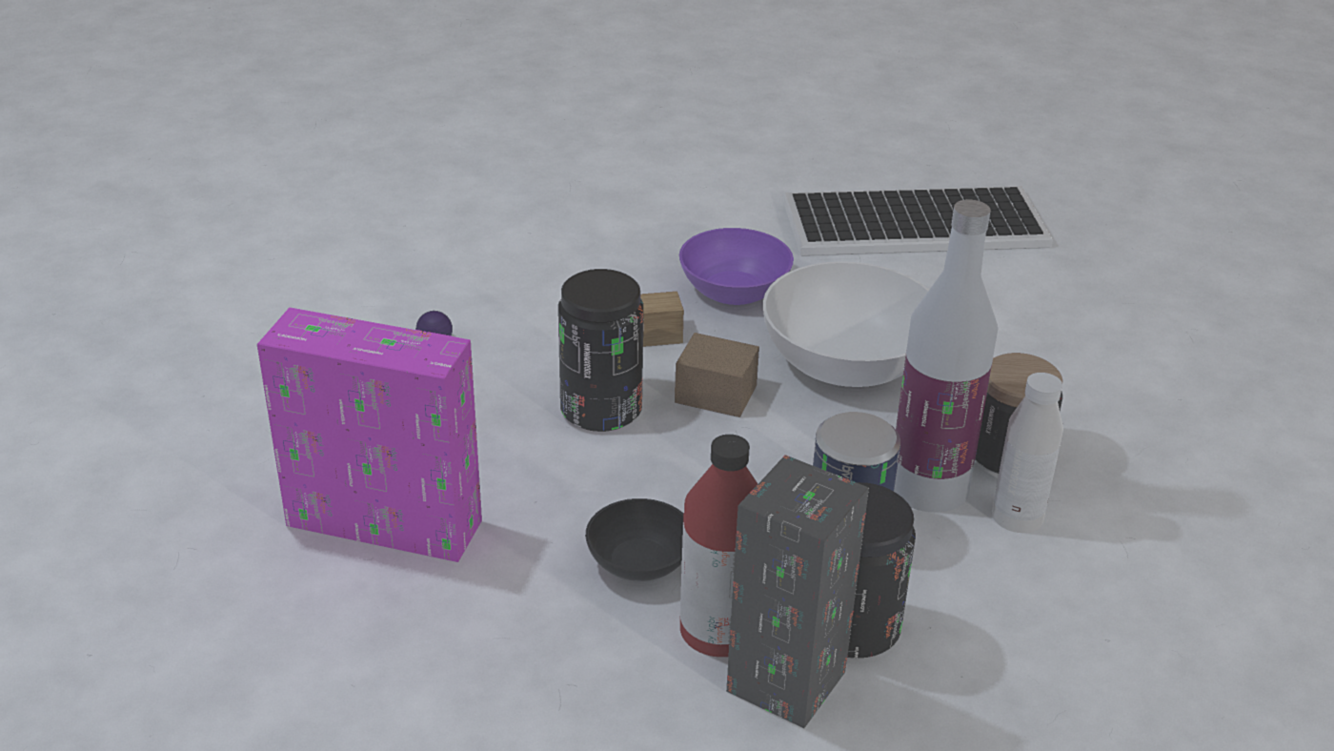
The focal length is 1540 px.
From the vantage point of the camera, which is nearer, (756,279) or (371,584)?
(371,584)

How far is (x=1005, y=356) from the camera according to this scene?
1471 mm

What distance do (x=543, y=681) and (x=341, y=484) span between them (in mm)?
258

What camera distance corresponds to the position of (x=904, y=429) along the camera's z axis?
4.598ft

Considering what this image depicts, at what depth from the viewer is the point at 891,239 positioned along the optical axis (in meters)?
1.807

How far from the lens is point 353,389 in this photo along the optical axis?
4.195ft

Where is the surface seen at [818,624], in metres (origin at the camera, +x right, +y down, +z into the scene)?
(0.114, 0.187, 1.156)

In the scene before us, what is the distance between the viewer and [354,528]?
1.373 m

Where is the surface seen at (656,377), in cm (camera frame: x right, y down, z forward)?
(-1.0, 0.2, 159.6)

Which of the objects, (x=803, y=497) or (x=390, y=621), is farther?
(x=390, y=621)

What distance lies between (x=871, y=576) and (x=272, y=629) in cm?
50.1

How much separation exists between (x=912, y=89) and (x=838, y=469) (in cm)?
99.5

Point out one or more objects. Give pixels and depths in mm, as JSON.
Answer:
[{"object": "box", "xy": [794, 588], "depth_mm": 1142}]

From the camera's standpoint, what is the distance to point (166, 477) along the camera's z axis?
1.448m

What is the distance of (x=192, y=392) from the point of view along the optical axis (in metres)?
1.558

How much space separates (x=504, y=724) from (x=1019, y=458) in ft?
1.665

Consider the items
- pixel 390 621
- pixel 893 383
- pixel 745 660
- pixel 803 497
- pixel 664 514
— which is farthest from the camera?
pixel 893 383

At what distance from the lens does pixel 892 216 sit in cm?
184.5
